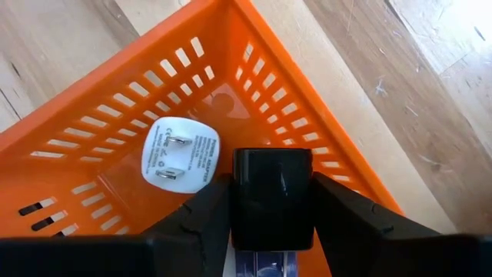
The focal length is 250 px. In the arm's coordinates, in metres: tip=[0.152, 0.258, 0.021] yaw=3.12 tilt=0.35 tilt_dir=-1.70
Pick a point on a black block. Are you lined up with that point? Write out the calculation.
Black block: at (274, 191)
Spot straight below the gripper: (276, 182)
Offset right in the picture: about -0.003 m
Offset up in the picture: about -0.001 m
Picture right, in the arm's axes = (cos(yaw), sin(yaw)) = (cos(3.12), sin(3.12)) = (-1.000, 0.022)
Picture up, in the arm's axes = (-sin(yaw), cos(yaw)) = (-0.022, -1.000)
Move = offset right * picture right + offset up * picture up = -0.003 * (-1.000, 0.022) + (-0.001) * (-0.022, -1.000) = (0.003, 0.001) m
New position = tip + move = (0.152, 0.258) + (0.003, 0.001) = (0.155, 0.259) m
Distance to move = sqrt(0.003^2 + 0.001^2) = 0.003 m
Lined up (within 0.02 m)? 0.003 < 0.02, so yes
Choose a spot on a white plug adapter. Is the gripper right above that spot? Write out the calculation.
White plug adapter: at (181, 157)
Spot straight below the gripper: (276, 182)
Offset right in the picture: about -0.040 m
Offset up in the picture: about 0.011 m
Picture right, in the arm's axes = (cos(yaw), sin(yaw)) = (cos(3.12), sin(3.12)) = (-1.000, 0.022)
Picture up, in the arm's axes = (-sin(yaw), cos(yaw)) = (-0.022, -1.000)
Move = offset right * picture right + offset up * picture up = -0.040 * (-1.000, 0.022) + 0.011 * (-0.022, -1.000) = (0.040, -0.012) m
New position = tip + move = (0.152, 0.258) + (0.040, -0.012) = (0.192, 0.246) m
Distance to move = sqrt(0.040^2 + (-0.012)^2) = 0.042 m
Lined up (within 0.02 m)? 0.042 >= 0.02, so no
